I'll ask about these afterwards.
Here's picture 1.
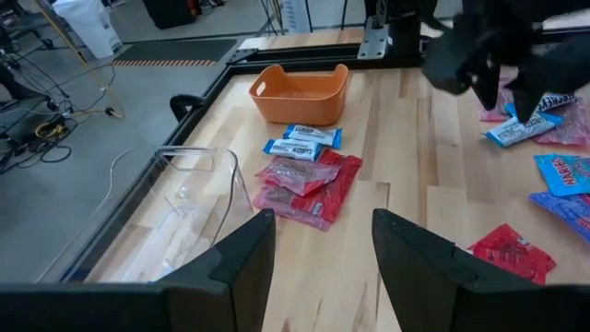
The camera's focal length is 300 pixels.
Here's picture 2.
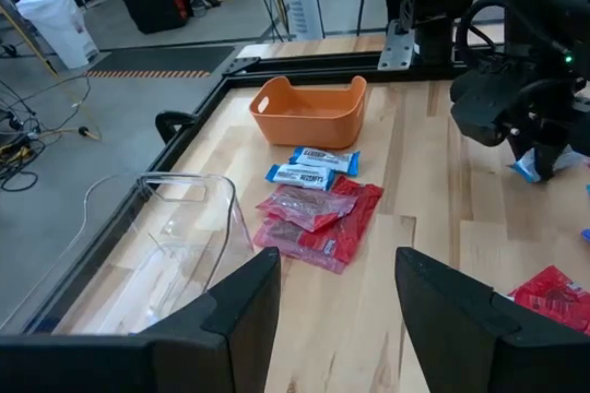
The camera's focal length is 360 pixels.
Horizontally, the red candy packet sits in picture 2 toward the right.
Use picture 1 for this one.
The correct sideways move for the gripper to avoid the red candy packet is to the left.
